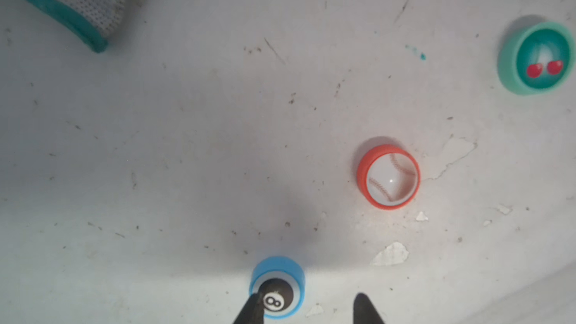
required jaw opening for the red baseball cap at (388,177) ... 1.1 inches
camera range to the blue eight-ball cap at (277,288) ... 4.5 inches
distance from the teal cherry cap at (538,59) to the blue eight-ball cap at (277,288) ... 5.5 inches
